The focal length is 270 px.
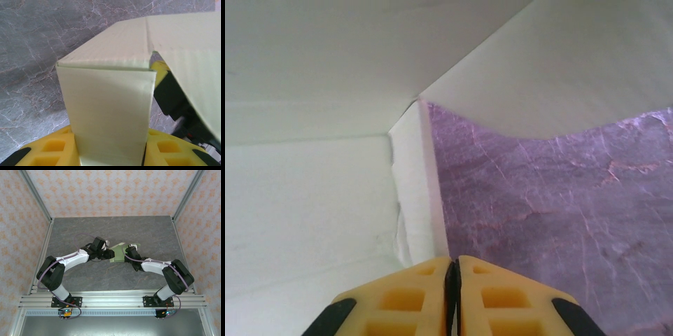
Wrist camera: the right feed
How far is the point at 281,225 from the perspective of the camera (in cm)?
11.0

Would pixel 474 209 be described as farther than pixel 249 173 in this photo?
Yes

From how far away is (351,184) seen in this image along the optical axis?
4.88 inches

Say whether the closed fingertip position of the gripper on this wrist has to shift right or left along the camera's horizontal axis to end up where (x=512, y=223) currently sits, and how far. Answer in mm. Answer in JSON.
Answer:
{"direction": "right", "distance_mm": 29}

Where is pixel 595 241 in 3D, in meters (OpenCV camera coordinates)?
(0.067, 0.035, 0.126)

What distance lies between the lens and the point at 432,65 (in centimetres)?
9.0

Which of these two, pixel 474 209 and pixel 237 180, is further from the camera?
pixel 474 209

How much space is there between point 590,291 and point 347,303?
107 mm

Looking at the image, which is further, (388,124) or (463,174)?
(463,174)

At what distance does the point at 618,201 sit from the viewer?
130 mm

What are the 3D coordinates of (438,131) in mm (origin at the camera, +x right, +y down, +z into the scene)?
(-7, -20, 157)

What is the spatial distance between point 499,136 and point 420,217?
6.5 cm

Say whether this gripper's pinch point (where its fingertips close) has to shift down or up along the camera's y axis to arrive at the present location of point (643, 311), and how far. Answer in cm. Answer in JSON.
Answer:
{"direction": "down", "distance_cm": 2.7}

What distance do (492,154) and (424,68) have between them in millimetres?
70

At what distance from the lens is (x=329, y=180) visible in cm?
12.0

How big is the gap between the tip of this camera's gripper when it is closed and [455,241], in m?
0.044

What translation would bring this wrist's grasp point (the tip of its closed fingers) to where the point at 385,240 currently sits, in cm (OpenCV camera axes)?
(-3.1, -0.1, 3.3)

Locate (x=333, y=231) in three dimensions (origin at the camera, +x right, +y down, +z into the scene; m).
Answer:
(-0.051, 0.029, 0.118)

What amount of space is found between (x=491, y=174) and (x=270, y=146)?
0.102 metres

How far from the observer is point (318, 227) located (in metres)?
0.116

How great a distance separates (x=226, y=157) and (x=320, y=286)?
64 millimetres

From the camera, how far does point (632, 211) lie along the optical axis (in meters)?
0.127

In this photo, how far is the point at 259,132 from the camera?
0.104m

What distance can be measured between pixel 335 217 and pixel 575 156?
0.391 feet

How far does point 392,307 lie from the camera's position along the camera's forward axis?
6.9cm
